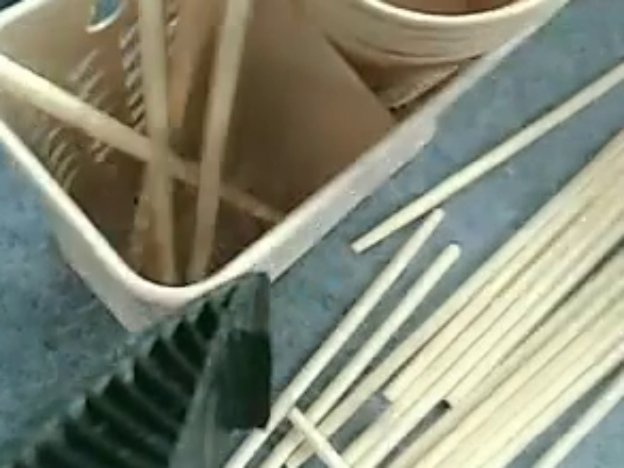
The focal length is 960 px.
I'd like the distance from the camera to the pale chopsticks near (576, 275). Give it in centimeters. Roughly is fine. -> 38 centimeters
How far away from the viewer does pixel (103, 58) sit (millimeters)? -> 275 millimeters
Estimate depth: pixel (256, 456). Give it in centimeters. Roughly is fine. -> 35 centimeters
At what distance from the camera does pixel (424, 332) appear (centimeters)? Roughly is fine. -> 37 centimeters
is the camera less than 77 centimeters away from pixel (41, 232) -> Yes
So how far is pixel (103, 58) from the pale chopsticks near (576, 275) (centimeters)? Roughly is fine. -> 21 centimeters
